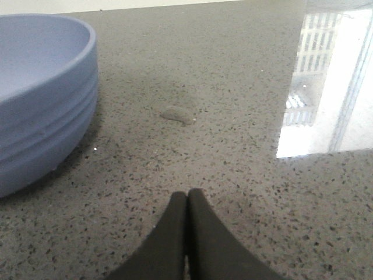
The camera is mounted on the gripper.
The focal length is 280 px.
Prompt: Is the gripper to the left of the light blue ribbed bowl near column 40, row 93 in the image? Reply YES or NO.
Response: NO

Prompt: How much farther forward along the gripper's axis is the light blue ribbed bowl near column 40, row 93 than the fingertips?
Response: 2.0 cm

